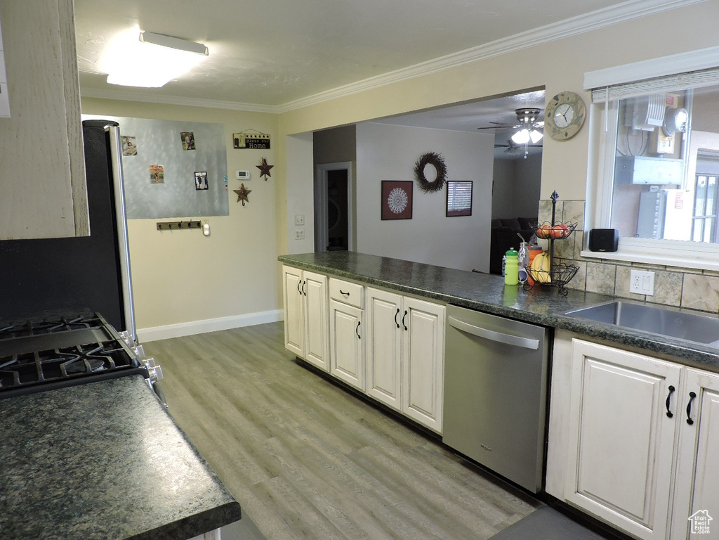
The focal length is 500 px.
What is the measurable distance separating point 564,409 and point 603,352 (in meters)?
0.35

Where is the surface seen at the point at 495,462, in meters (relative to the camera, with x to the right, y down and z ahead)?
(0.68, 0.96, 2.49)

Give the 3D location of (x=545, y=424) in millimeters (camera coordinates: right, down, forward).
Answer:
(850, 703, 2275)

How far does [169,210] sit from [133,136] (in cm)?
75

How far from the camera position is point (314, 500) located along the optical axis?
2389 millimetres

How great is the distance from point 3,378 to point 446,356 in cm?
196

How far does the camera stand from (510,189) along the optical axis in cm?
1117

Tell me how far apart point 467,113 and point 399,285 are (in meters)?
3.69

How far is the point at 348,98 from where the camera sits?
4270 millimetres

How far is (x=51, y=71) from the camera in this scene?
0.62 meters

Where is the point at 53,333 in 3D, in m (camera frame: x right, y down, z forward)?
(-1.07, 0.22, 1.74)

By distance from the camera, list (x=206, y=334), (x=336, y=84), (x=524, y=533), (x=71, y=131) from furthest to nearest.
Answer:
(x=206, y=334), (x=336, y=84), (x=524, y=533), (x=71, y=131)

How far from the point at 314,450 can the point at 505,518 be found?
1105mm

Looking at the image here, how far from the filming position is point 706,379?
1.72m

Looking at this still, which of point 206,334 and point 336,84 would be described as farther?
point 206,334

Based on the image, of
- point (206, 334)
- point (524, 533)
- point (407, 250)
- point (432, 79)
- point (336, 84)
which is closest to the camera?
point (524, 533)

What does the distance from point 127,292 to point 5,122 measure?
1756 millimetres

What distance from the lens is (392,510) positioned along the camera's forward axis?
2.30m

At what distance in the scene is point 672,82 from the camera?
91.4 inches

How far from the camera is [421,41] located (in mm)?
2986

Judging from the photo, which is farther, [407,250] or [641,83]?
[407,250]

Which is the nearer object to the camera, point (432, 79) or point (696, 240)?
point (696, 240)

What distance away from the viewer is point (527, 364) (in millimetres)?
2273
